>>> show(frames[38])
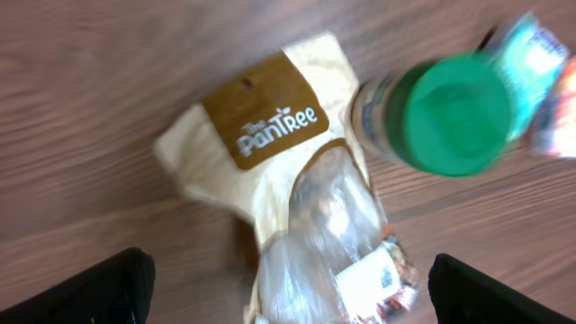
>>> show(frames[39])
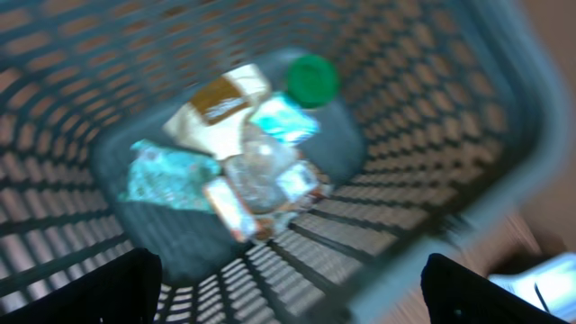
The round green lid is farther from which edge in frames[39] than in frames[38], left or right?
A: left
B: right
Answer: B: right
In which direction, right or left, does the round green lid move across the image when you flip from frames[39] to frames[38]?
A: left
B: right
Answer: B: right
